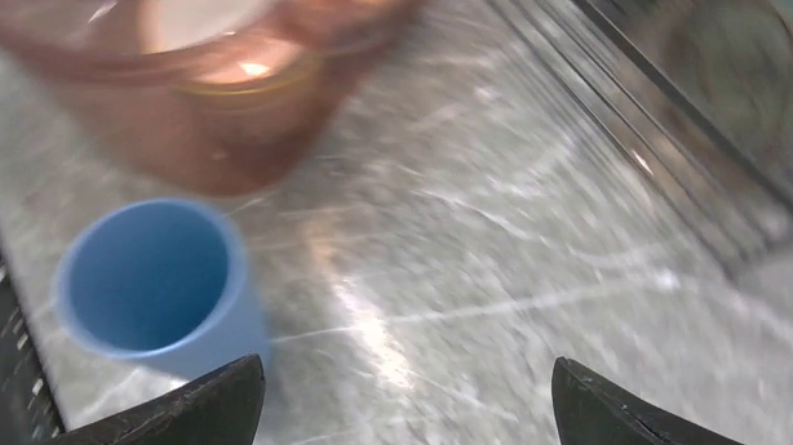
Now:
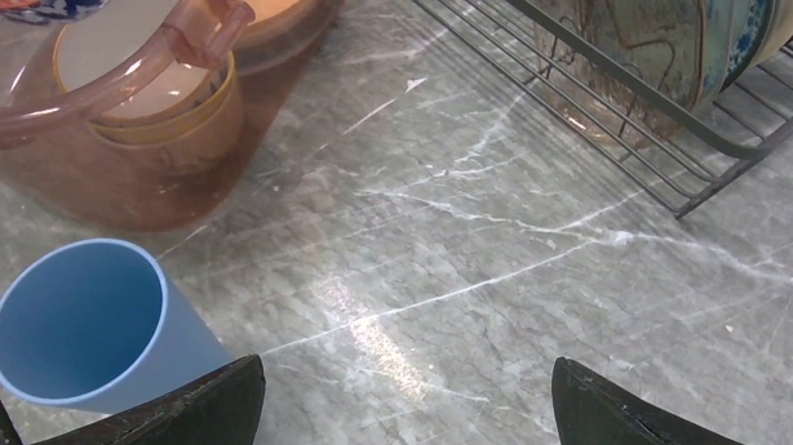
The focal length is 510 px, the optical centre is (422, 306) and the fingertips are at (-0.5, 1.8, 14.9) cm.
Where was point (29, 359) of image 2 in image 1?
[96, 307]
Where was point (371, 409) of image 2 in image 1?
[400, 408]
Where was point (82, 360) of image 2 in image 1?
[149, 315]
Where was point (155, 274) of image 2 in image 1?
[223, 245]
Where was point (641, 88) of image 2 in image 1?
[715, 135]
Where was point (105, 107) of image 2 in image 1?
[202, 72]
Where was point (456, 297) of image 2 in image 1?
[499, 312]
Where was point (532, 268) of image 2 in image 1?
[577, 296]
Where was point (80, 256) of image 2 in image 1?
[153, 214]
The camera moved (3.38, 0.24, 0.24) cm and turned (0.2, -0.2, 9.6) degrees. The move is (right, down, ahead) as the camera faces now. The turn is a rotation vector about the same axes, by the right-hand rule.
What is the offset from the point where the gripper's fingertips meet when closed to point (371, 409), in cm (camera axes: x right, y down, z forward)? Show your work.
Match in image 1: (400, 408)
Lens distortion: small
With the camera's turn undone = (400, 408) rotated by (-0.2, 0.2, -9.6) degrees = (419, 412)
Parallax in x = 419 - 371 = 48 px
Pixels from centre = 419 - 422 = -3 px
Depth = (focal length × move right - pixels from centre × move ahead) / parallax = (510 × 3.38 - (-3) × 0.24) / 48 = (1723.8 - (-0.72)) / 48 = 1724.52 / 48 = 35.9 cm
Right of the camera = (x - centre x) × depth / focal length = (371 - 422) × 35.9 / 510 = -3.6 cm
Down from the camera = (y - centre y) × depth / focal length = (409 - 306) × 35.9 / 510 = 7.3 cm
From the fingertips = (right, down, depth) - fingertips = (-3.6, 7.3, 35.9) - (-0.5, 1.8, 14.9) = (-3.1, 5.5, 21.0) cm
If I closed now, would that point be between the fingertips? no
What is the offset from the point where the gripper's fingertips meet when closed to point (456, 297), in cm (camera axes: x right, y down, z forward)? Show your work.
Match in image 1: (499, 312)
Lens distortion: small
With the camera's turn undone = (499, 312) rotated by (-0.2, 0.2, -9.6) degrees = (501, 301)
Parallax in x = 501 - 456 = 45 px
Pixels from centre = 501 - 422 = 79 px
Depth = (focal length × move right - pixels from centre × move ahead) / parallax = (510 × 3.38 - 79 × 0.24) / 45 = (1723.8 - 18.96) / 45 = 1704.84 / 45 = 37.9 cm
Right of the camera = (x - centre x) × depth / focal length = (456 - 422) × 37.9 / 510 = 2.5 cm
Down from the camera = (y - centre y) × depth / focal length = (297 - 306) × 37.9 / 510 = -0.7 cm
From the fingertips = (right, down, depth) - fingertips = (2.5, -0.7, 37.9) - (-0.5, 1.8, 14.9) = (3.0, -2.5, 23.0) cm
If I closed now, would that point be between the fingertips? no
